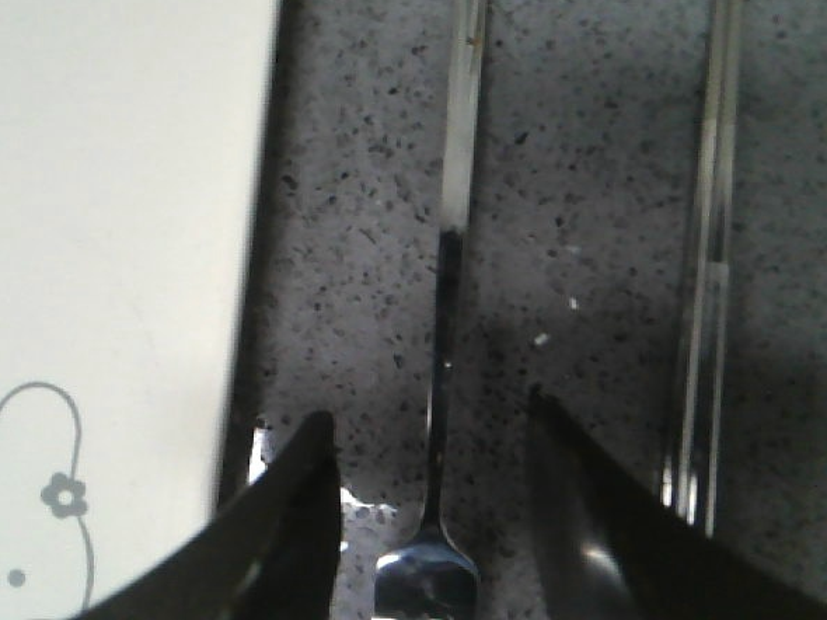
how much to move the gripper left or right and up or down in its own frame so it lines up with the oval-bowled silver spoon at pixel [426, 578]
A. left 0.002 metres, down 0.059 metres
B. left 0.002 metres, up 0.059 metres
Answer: A
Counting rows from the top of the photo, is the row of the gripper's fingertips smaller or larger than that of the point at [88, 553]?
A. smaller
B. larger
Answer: A
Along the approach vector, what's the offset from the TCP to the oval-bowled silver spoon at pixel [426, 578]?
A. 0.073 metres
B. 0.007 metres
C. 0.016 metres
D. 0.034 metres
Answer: D
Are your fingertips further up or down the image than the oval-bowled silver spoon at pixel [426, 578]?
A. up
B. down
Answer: A
